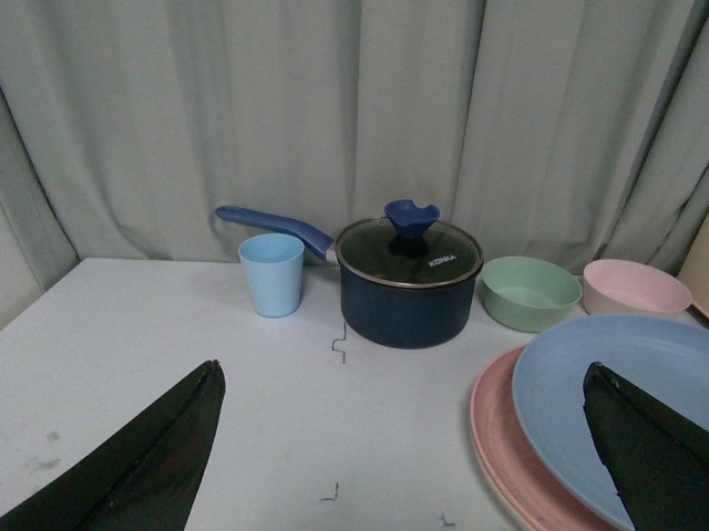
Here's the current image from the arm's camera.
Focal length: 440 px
| TCP to the pink plate at pixel x=537, y=500 along tool axis | 13 centimeters. |
| horizontal and vertical gripper correction for the pink plate at pixel x=537, y=500 | 13 centimeters right and 25 centimeters down. |
